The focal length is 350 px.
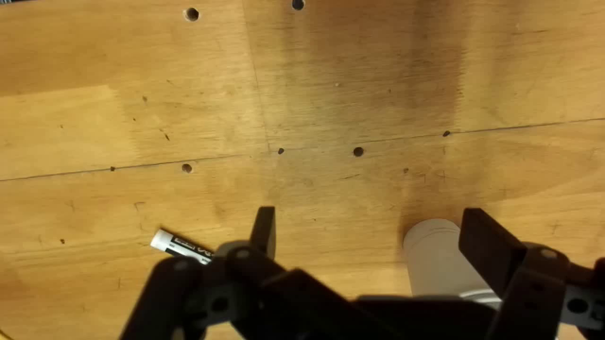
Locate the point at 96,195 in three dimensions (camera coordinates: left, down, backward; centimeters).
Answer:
(20.3, 2.3, -34.0)

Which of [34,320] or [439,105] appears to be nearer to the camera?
[439,105]

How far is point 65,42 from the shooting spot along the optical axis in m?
0.275

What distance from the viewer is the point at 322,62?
0.278 meters

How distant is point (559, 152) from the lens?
31.2cm

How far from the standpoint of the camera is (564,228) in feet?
1.152

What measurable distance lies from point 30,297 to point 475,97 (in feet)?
1.711

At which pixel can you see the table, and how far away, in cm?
(368, 214), 34.6 cm

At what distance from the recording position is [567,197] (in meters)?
0.334

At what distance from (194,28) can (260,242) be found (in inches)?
8.23

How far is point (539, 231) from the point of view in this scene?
0.353 m

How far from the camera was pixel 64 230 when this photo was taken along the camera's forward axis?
359mm

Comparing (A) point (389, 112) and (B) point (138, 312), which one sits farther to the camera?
(A) point (389, 112)

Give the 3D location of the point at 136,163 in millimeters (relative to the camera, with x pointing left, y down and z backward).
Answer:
(155, -8, -322)

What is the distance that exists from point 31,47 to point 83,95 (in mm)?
49

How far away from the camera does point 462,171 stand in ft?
1.057

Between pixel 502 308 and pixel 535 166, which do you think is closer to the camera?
pixel 502 308

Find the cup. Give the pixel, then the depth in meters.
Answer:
[437, 260], 0.301 meters

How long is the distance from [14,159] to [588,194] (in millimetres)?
542

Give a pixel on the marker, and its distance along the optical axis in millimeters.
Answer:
(184, 248), 351 millimeters
